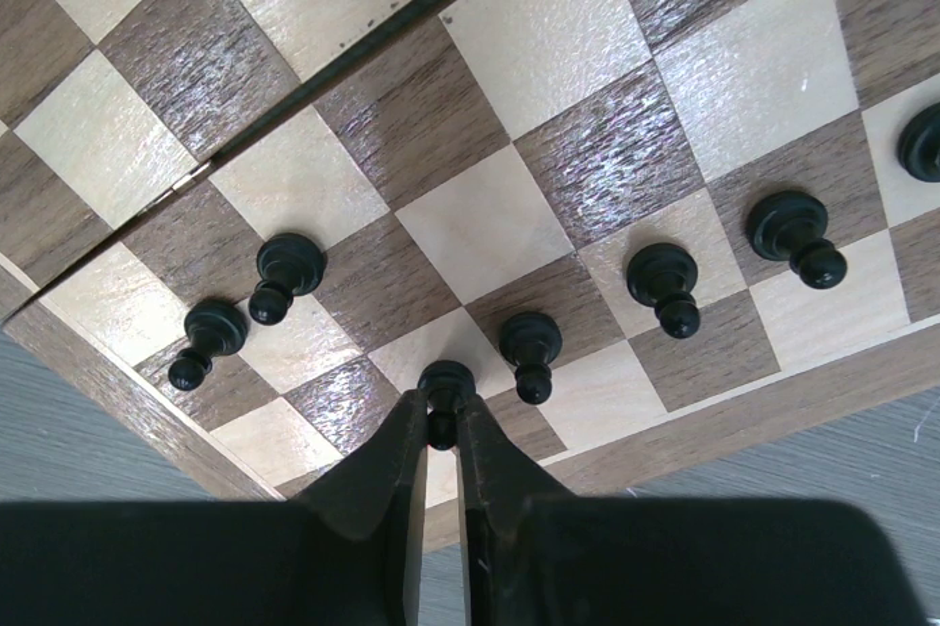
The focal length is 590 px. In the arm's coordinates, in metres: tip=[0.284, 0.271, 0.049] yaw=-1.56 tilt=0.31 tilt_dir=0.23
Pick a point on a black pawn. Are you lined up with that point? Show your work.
Black pawn: pixel (445, 384)
Spot straight below the gripper: (442, 379)
Offset right in the picture ≈ 0.001 m
Offset up in the picture ≈ 0.001 m
Picture right, in the arm's axes = (cos(yaw), sin(yaw)) = (cos(-1.56), sin(-1.56)) = (0.011, -1.000)
Picture up, in the arm's axes = (-sin(yaw), cos(yaw)) = (1.000, 0.011)
Move = offset right * picture right + offset up * picture up = 0.001 * (0.011, -1.000) + 0.001 * (1.000, 0.011) = (0.001, -0.001) m
Goal = tip + move = (0.284, 0.271) + (0.001, -0.001) = (0.285, 0.270) m
Distance to move = sqrt(0.001^2 + (-0.001)^2) = 0.001 m
Lined up (within 0.02 m)? 0.001 < 0.02, so yes
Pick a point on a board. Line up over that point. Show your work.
Board: pixel (778, 406)
Spot straight below the gripper: (442, 379)
Offset right in the picture ≈ 0.092 m
Offset up in the picture ≈ -0.008 m
Picture right, in the arm's axes = (cos(yaw), sin(yaw)) = (cos(-1.56), sin(-1.56)) = (0.011, -1.000)
Picture up, in the arm's axes = (-sin(yaw), cos(yaw)) = (1.000, 0.011)
Move = offset right * picture right + offset up * picture up = 0.092 * (0.011, -1.000) + (-0.008) * (1.000, 0.011) = (-0.007, -0.092) m
Goal = tip + move = (0.284, 0.271) + (-0.007, -0.092) = (0.277, 0.179) m
Distance to move = sqrt((-0.007)^2 + (-0.092)^2) = 0.092 m
Lined up to begin with (within 0.02 m)? 0.092 >= 0.02, so no
